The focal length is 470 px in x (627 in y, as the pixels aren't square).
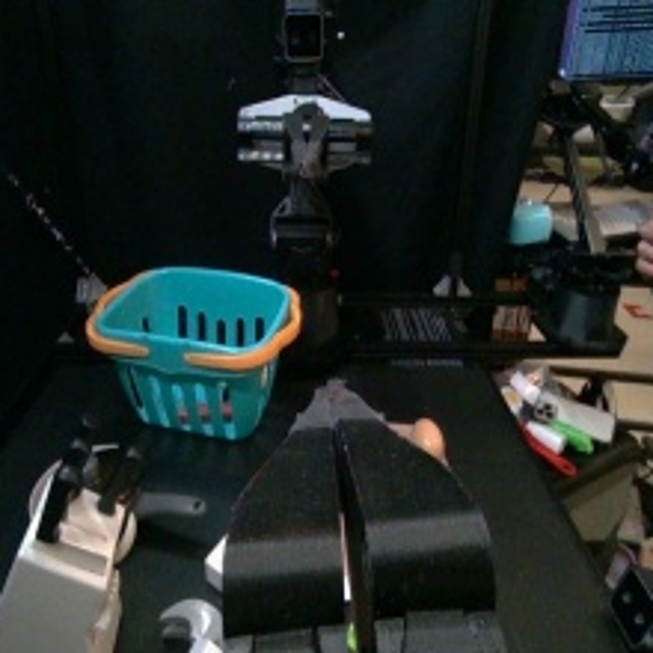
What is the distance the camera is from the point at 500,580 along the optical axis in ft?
0.232

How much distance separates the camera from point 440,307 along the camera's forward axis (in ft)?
2.651

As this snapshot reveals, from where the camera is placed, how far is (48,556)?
32.5 cm

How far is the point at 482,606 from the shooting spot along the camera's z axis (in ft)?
0.232

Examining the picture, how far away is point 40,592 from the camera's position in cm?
33.1

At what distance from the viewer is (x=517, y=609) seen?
71mm

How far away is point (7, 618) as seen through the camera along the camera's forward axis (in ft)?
1.098

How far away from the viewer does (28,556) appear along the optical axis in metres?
0.322
